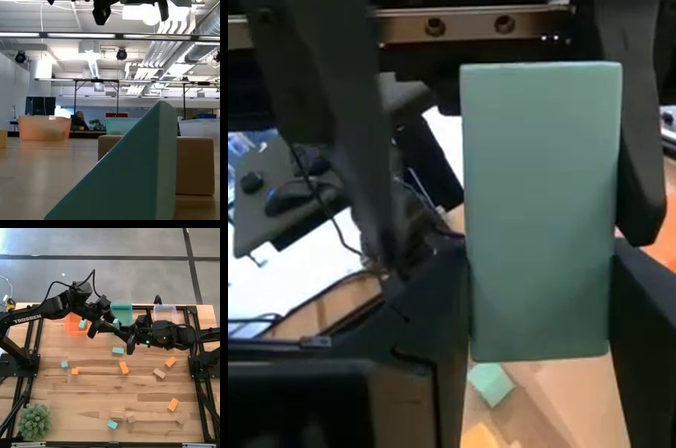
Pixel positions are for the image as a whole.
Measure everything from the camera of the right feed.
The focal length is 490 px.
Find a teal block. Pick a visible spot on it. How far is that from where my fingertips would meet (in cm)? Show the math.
Where the fingertips would meet: pixel (532, 261), depth ≈ 10.9 cm
Teal block: pixel (540, 209), depth ≈ 9.5 cm
Ahead = object depth − fingertip depth = 9.5 − 10.9 = -1.4 cm
Right of the fingertips ≈ 0.0 cm
Down from the fingertips ≈ -1.2 cm
Distance = √(ahead² + right² + down²) = √((-1.4)² + 0.0² + (-1.2)²) = 1.8 cm
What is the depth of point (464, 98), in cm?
9.1
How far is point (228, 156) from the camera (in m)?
3.136
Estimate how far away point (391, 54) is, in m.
0.146
